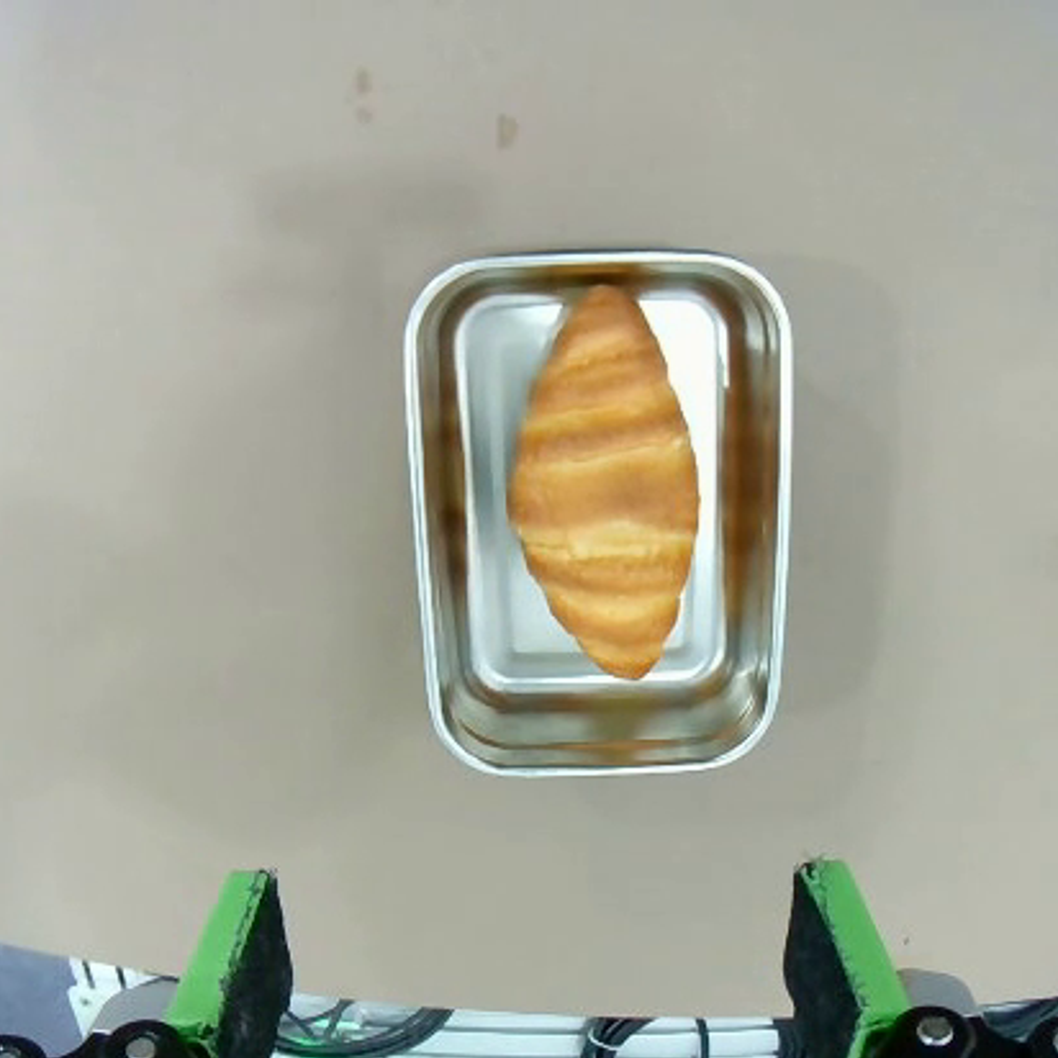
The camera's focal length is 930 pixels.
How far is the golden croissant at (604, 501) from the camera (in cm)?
33.9
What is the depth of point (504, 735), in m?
0.367
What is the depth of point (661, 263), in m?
0.286
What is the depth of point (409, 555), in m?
0.372
